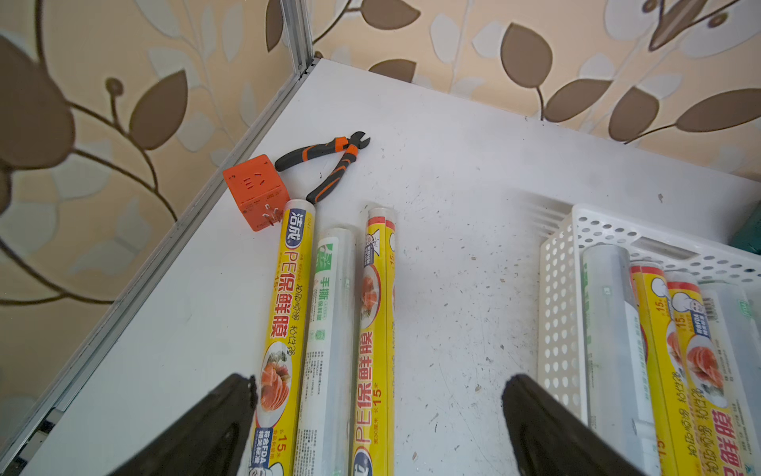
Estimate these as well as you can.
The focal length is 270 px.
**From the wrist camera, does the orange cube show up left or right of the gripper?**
Left.

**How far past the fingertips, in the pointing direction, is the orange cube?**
24.7cm.

